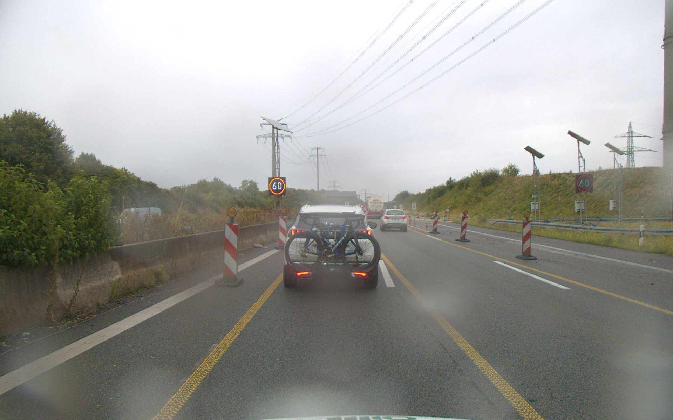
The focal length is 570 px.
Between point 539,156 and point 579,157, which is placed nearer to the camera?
point 579,157

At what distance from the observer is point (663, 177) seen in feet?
204

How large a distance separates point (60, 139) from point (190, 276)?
64218 millimetres

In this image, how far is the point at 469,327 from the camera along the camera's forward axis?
734 cm

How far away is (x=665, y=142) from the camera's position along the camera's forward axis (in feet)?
249

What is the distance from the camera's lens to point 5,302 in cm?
652

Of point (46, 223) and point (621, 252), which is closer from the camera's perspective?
point (46, 223)

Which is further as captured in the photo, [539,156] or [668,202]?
[668,202]

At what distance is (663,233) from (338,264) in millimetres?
22757

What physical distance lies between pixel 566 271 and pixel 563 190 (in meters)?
64.3

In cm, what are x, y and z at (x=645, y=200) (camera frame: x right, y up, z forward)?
(3235, 62, 6042)

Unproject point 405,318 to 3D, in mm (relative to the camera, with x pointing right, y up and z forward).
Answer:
(881, -1495, 7936)

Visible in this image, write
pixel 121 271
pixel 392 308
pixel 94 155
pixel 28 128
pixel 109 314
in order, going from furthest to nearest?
pixel 94 155 > pixel 28 128 > pixel 121 271 > pixel 392 308 > pixel 109 314

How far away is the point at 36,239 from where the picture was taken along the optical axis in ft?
23.3

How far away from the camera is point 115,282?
30.8ft

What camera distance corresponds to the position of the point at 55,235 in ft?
23.3

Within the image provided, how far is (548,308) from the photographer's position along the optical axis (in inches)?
347

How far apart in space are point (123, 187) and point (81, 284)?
244ft

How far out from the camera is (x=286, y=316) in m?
9.18

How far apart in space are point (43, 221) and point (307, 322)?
365 centimetres

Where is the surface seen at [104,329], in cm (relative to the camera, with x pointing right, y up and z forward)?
(-295, -146, 703)

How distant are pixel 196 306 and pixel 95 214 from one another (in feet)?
6.49

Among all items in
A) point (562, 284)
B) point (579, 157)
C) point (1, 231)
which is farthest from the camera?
point (579, 157)
